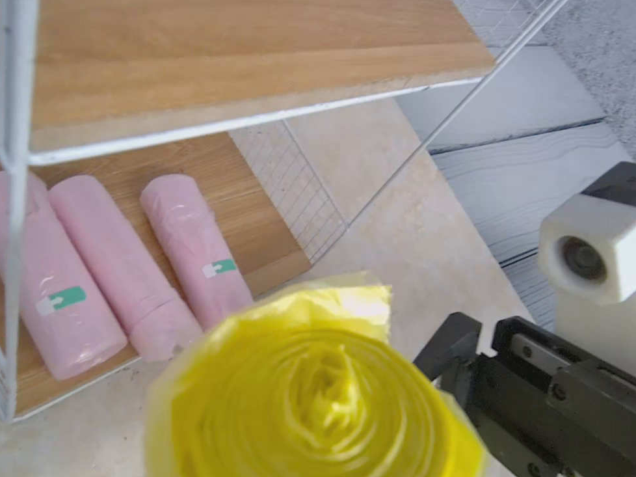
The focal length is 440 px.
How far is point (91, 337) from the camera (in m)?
0.277
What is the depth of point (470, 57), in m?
0.269
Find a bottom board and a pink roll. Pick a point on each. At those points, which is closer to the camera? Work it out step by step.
Bottom board: pixel (264, 246), depth ≈ 44.2 cm
Pink roll: pixel (181, 218), depth ≈ 35.4 cm
Comparison: 35.4 < 44.2
Answer: pink roll
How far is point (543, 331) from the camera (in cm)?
21.8
